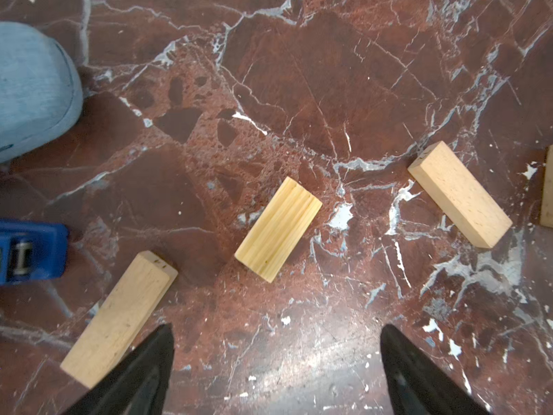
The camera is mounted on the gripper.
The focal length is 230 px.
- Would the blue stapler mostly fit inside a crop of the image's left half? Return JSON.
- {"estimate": "yes"}
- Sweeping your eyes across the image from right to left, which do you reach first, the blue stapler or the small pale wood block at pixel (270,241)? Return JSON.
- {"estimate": "the small pale wood block"}
